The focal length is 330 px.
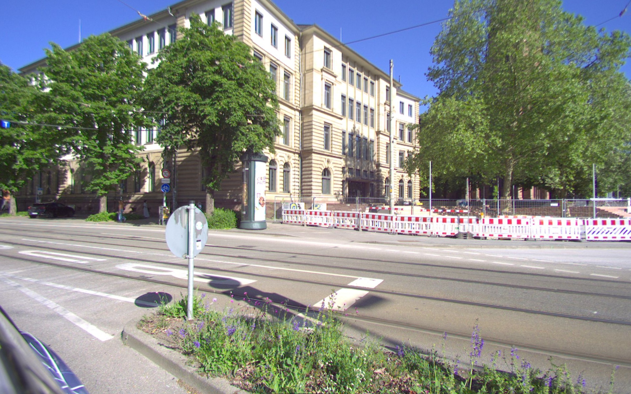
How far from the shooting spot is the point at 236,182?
88.1 feet

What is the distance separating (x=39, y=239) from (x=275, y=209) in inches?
676

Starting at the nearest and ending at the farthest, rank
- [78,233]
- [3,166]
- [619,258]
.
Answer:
[619,258]
[78,233]
[3,166]

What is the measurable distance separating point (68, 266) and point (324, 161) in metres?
29.1

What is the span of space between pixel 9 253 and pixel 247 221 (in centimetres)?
1086

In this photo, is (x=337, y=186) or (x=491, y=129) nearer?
(x=491, y=129)

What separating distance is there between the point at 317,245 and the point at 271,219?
16522 mm

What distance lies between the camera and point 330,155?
3591 centimetres

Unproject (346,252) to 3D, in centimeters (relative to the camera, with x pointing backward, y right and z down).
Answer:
(-1063, 115, 178)

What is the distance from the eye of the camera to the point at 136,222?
26.2m

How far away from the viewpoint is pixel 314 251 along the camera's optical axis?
1067 cm

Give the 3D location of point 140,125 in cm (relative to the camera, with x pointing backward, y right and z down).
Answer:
(-2884, -1498, -600)

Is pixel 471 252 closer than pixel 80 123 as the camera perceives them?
Yes

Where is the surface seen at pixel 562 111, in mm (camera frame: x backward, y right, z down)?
(-22554, 17353, -5674)

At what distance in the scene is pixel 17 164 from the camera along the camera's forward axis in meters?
32.5

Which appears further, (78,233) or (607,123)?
(607,123)

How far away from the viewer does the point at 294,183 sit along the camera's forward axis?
34203 mm

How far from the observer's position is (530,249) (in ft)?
41.1

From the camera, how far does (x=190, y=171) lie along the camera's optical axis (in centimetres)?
2951

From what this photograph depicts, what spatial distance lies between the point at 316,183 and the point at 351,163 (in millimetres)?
8397

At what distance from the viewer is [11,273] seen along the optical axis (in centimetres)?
719

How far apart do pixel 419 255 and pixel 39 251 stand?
11.9 meters

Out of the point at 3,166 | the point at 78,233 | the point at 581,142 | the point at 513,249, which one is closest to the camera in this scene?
the point at 513,249
